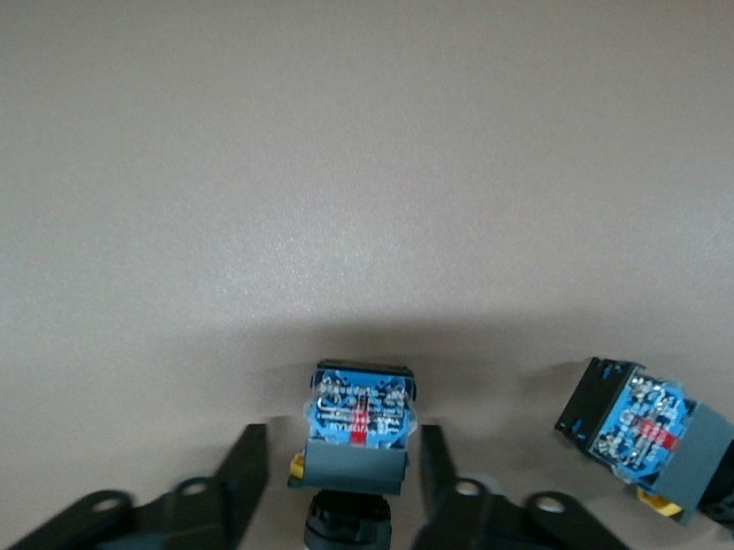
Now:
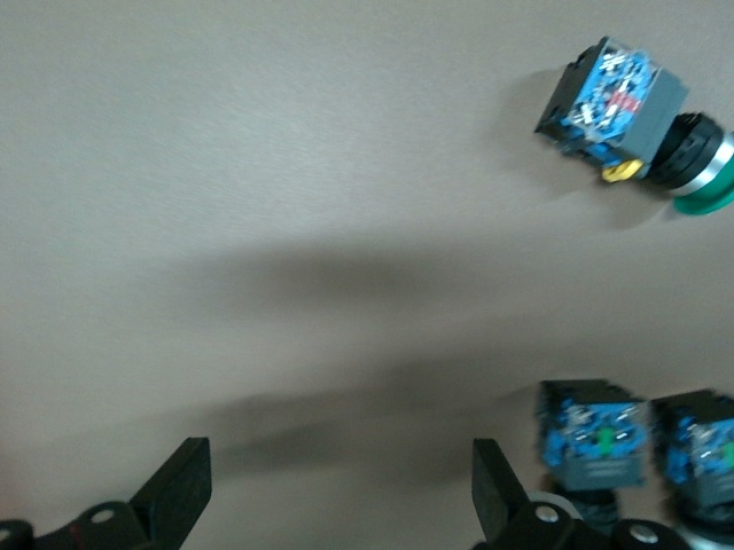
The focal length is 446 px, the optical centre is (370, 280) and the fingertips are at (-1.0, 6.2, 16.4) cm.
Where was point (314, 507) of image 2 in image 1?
out of view
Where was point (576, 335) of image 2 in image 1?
out of view
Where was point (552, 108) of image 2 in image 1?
[572, 415]
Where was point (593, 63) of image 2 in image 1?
[620, 390]
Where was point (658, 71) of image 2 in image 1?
[696, 407]
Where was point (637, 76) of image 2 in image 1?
[671, 410]
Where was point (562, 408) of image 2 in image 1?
out of view
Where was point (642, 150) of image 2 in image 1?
[683, 497]
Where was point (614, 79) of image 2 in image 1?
[644, 411]
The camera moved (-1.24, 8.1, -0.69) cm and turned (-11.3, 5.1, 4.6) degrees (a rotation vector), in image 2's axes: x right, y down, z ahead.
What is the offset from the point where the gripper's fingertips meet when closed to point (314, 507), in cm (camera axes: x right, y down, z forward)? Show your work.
In image 1: out of view, so can't triangulate
Depth by eye ≈ 20.3 cm
Right of the camera = (x - centre x) * depth / focal length = (314 - 370) * 20.3 / 446 = -2.5 cm
Down from the camera = (y - centre y) * depth / focal length = (507 - 280) * 20.3 / 446 = 10.3 cm
From the fingertips = (right, down, depth) - fingertips = (-2.5, 10.3, 20.3) - (-1.0, 6.2, 16.4) = (-1.5, 4.1, 3.9) cm
Between the fingers? no
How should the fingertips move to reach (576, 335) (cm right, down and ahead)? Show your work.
In image 1: out of view, so can't triangulate
Depth by eye ≈ 20.6 cm
Right of the camera = (x - centre x) * depth / focal length = (576 - 370) * 20.6 / 446 = 9.5 cm
Down from the camera = (y - centre y) * depth / focal length = (335 - 280) * 20.6 / 446 = 2.5 cm
From the fingertips = (right, down, depth) - fingertips = (9.5, 2.5, 20.6) - (-1.0, 6.2, 16.4) = (10.5, -3.7, 4.2) cm
Between the fingers? no
